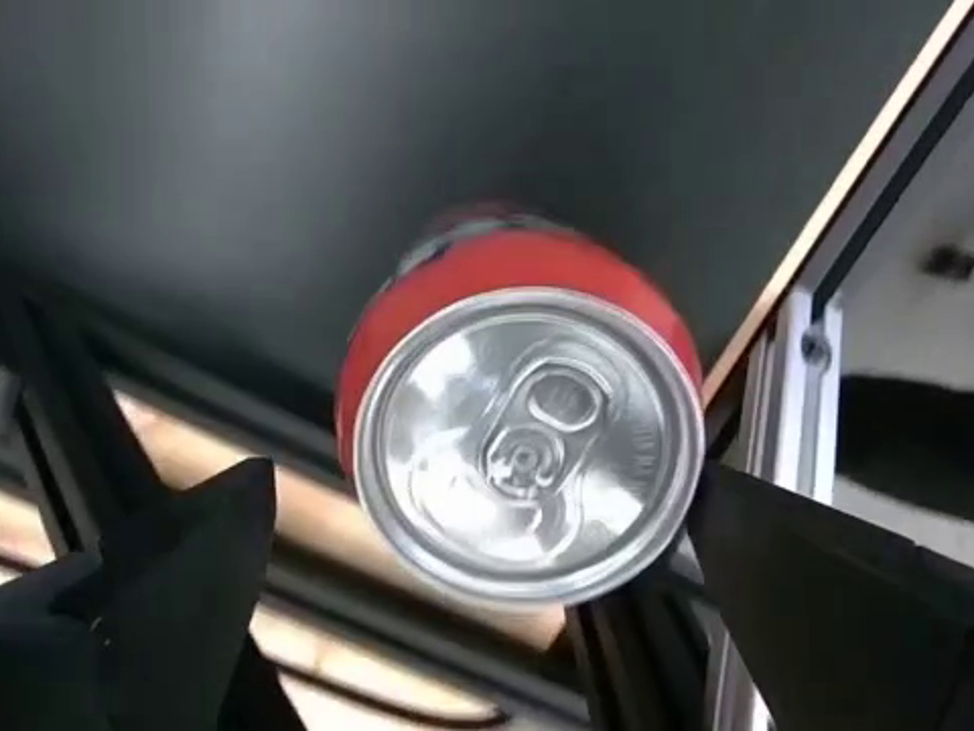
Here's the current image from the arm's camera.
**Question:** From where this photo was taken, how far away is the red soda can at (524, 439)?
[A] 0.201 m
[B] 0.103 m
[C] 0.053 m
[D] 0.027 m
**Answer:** B

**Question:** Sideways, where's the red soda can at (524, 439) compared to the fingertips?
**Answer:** Right by 0.007 m

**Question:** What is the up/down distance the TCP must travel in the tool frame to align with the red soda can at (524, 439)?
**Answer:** Up by 0.010 m

